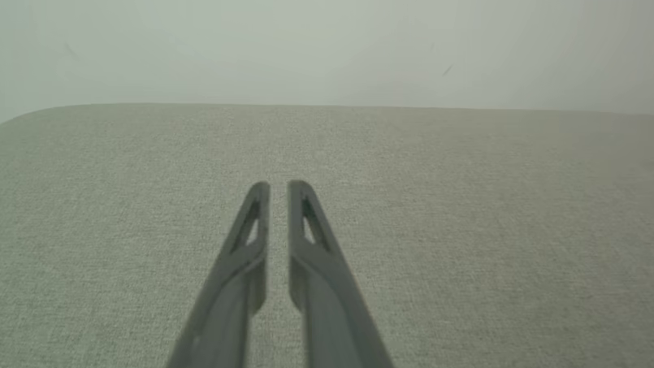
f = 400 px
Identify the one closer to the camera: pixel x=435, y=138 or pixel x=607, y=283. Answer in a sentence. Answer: Of pixel x=435, y=138 and pixel x=607, y=283, the lower depth value goes to pixel x=607, y=283.
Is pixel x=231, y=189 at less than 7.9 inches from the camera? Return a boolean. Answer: False
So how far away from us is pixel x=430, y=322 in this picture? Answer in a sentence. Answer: Pixel x=430, y=322 is at a depth of 8.9 inches.
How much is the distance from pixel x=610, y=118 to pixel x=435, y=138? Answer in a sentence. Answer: The actual distance between pixel x=610, y=118 and pixel x=435, y=138 is close to 10.1 inches.
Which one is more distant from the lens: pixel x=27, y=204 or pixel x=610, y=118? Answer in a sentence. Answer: Measured from the camera, the farther of pixel x=27, y=204 and pixel x=610, y=118 is pixel x=610, y=118.
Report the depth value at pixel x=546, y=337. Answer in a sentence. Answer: Pixel x=546, y=337 appears at a camera distance of 8.9 inches.
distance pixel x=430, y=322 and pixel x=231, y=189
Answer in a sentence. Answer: The Euclidean distance from pixel x=430, y=322 to pixel x=231, y=189 measures 6.6 inches.
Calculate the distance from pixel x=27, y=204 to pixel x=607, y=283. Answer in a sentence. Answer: The real-world distance between pixel x=27, y=204 and pixel x=607, y=283 is approximately 15.9 inches.
